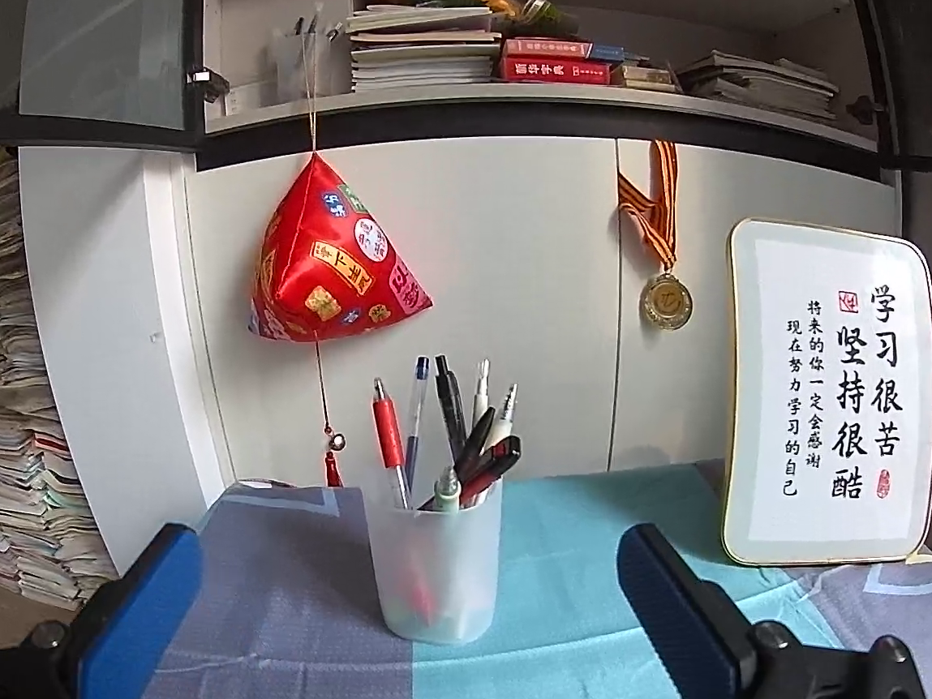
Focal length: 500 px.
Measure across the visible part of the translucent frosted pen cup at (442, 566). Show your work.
Actual size ≈ 6.3 cm
Endpoints: (375, 573), (498, 561)
Apparent size = sqrt((498 - 375)^2 + (573 - 561)^2) = 124 px
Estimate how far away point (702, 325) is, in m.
0.559
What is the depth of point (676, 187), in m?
0.503
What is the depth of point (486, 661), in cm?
23.5
